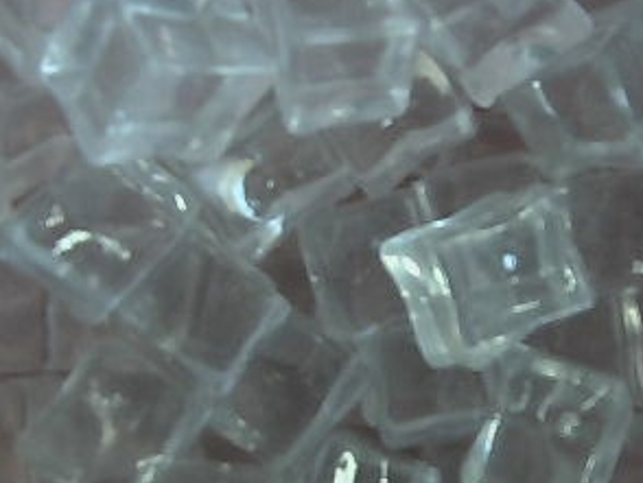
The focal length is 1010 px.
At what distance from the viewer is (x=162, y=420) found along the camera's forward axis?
0.540 ft

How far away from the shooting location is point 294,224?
0.16 metres

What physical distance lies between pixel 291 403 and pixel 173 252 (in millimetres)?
31

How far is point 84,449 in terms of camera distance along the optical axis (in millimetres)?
163

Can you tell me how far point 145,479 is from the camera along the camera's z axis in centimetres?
16.4

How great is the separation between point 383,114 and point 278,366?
0.04 m

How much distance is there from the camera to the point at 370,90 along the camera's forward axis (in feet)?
0.52

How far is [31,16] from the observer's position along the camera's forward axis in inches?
5.91

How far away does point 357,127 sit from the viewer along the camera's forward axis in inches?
6.31

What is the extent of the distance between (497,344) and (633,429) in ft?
0.09

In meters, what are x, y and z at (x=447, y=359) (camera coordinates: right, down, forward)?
(0.020, 0.019, 0.160)

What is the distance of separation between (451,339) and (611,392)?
0.090 ft

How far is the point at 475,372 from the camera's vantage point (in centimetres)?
16.1

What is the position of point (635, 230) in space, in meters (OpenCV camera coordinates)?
(0.052, -0.002, 0.162)

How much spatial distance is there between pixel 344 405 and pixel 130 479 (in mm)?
36

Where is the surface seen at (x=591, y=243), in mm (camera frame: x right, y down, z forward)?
(44, 0, 162)

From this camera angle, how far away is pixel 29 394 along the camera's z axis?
16.1 centimetres
